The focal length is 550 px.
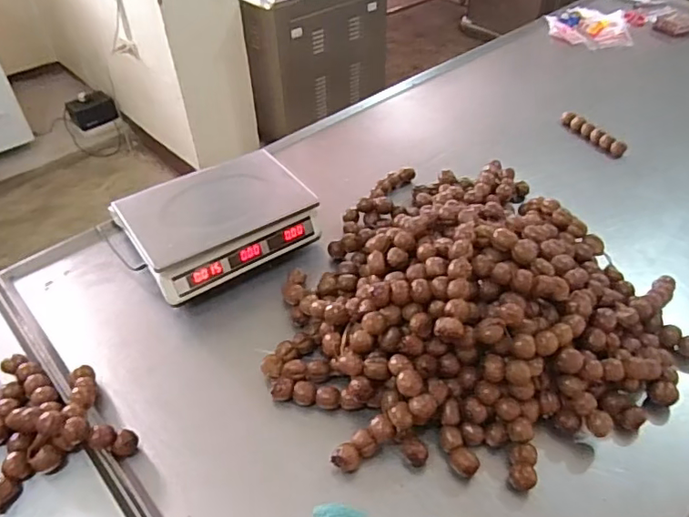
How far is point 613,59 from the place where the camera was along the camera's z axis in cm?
179.3

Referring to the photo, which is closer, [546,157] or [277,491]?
[277,491]

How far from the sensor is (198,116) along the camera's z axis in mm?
2371

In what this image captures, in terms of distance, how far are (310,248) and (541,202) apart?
1.532 feet

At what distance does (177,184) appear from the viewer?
1.088 m

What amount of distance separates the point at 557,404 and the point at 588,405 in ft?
0.142

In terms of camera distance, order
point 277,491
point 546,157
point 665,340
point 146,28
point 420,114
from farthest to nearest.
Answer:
1. point 146,28
2. point 420,114
3. point 546,157
4. point 665,340
5. point 277,491

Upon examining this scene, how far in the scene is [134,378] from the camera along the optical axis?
0.897 m

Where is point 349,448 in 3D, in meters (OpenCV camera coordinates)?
(0.006, 0.258, 0.750)

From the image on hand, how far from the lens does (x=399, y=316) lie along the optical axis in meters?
0.830

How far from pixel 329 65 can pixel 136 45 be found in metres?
0.860

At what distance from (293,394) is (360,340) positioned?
5.17 inches

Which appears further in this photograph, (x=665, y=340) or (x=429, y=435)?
(x=665, y=340)

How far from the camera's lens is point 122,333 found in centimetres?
96.5

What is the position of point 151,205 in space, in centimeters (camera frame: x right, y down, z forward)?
(-36.4, -10.0, 103.8)

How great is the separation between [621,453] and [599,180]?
26.90 inches

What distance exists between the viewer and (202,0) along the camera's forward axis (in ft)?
6.978

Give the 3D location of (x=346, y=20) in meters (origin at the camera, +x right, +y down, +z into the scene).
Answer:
(0.008, -1.079, 2.498)

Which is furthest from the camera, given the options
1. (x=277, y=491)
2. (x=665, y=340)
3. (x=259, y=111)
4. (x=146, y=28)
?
(x=259, y=111)

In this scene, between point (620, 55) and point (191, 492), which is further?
point (620, 55)

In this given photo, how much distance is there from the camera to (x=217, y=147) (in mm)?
2467

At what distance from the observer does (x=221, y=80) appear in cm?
232.7

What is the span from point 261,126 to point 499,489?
7.268ft
